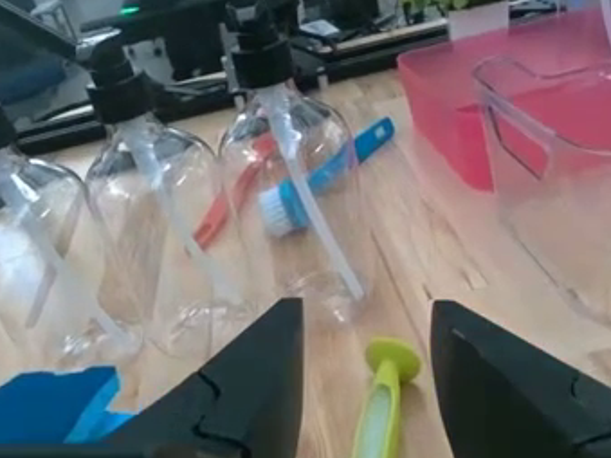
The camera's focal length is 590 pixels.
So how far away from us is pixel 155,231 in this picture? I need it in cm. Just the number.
33.2

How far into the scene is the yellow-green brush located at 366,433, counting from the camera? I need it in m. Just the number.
0.271

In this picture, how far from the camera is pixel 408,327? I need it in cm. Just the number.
34.3

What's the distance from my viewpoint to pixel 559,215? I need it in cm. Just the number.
39.6

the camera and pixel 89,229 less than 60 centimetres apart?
Yep

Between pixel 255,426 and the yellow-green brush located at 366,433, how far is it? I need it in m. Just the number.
0.225

